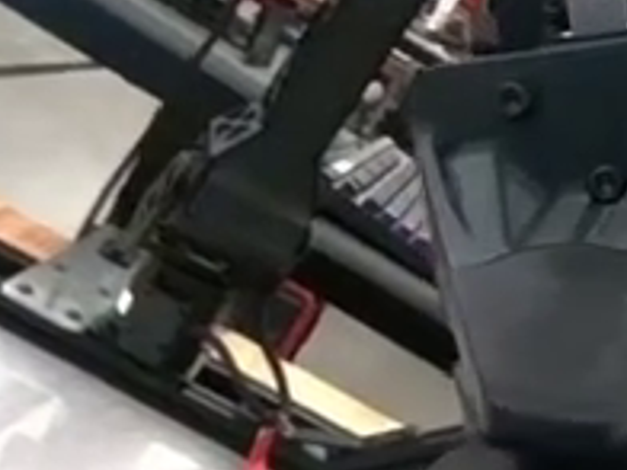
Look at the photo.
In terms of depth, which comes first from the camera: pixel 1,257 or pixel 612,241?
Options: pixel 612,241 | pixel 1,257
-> pixel 612,241
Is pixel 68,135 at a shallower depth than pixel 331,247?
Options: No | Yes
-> No
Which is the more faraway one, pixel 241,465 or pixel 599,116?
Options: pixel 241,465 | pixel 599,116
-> pixel 241,465
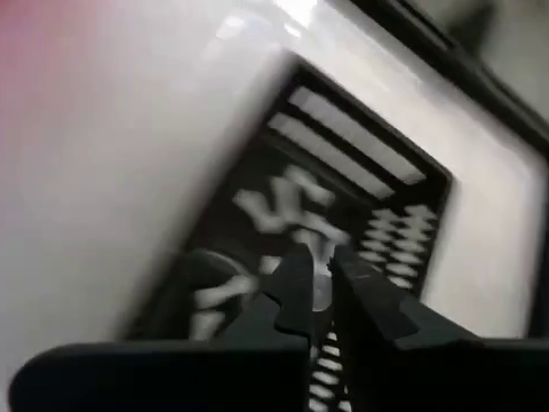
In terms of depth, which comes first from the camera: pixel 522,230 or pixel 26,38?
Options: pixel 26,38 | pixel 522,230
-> pixel 26,38
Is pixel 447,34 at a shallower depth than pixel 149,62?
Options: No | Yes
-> No
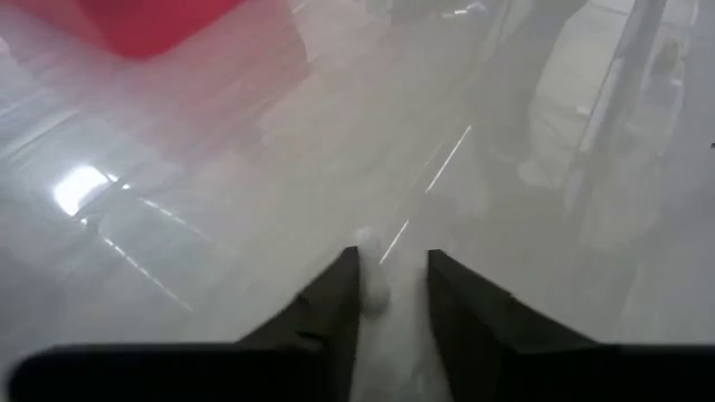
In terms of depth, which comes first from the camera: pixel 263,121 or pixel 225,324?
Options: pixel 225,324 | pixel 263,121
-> pixel 225,324
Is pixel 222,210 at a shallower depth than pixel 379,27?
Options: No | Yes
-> Yes
